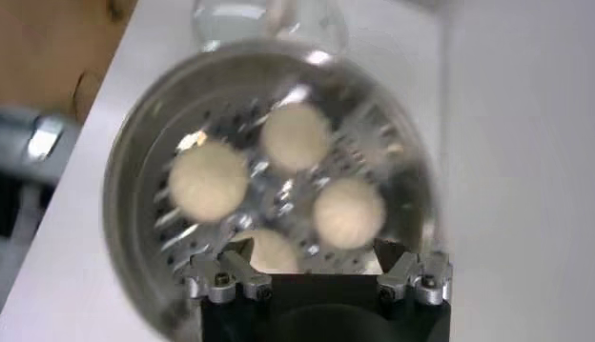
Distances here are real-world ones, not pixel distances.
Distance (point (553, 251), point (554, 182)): 4.3 in
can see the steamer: Yes
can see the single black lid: No
